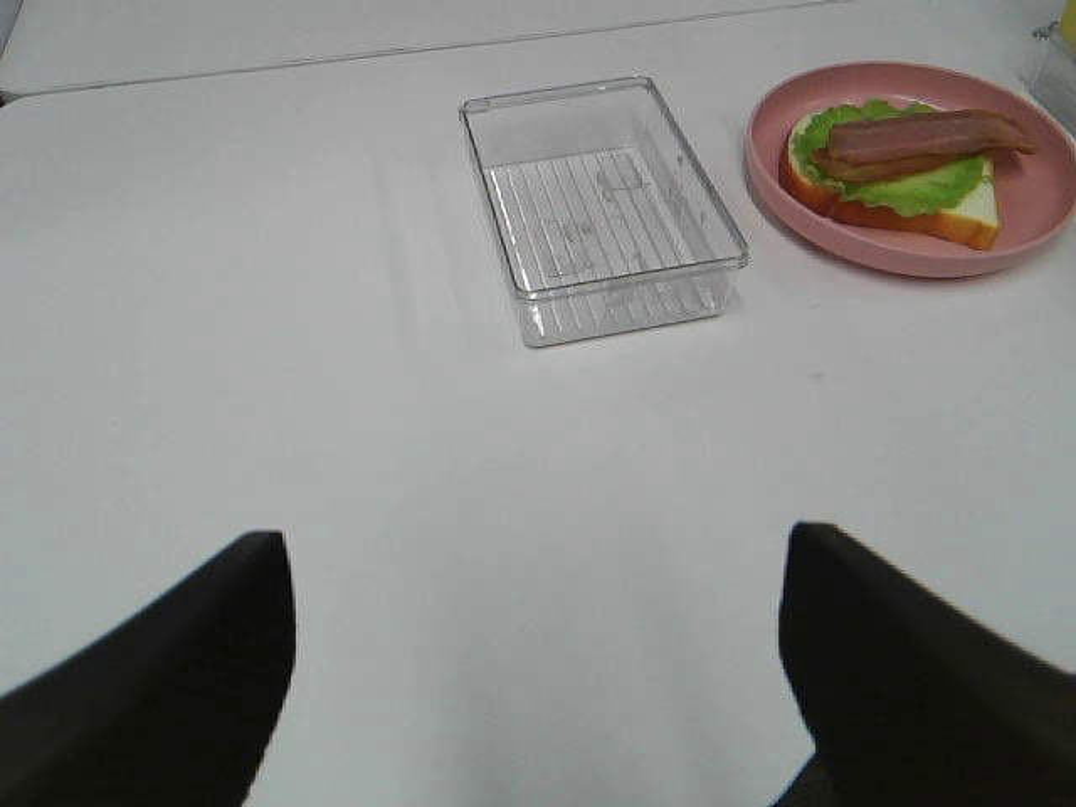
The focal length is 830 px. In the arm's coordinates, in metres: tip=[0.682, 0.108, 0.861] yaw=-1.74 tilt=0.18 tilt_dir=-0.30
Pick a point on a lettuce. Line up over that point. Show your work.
Lettuce: at (928, 192)
Spot straight below the gripper: (510, 325)
Gap right in the picture: about 0.222 m
Gap up in the picture: about 0.068 m
Picture right, in the arm's axes = (cos(yaw), sin(yaw)) = (cos(-1.74), sin(-1.74)) = (-0.168, -0.986)
Picture up, in the arm's axes = (-sin(yaw), cos(yaw)) = (0.986, -0.168)
Move = gap right * picture right + gap up * picture up = 0.222 * (-0.168, -0.986) + 0.068 * (0.986, -0.168) = (0.030, -0.230) m
New position = tip + move = (0.682, 0.108) + (0.030, -0.230) = (0.712, -0.122) m
Length of the move = sqrt(0.030^2 + (-0.230)^2) = 0.232 m
Lined up already (within 0.02 m)? 0.232 >= 0.02, so no
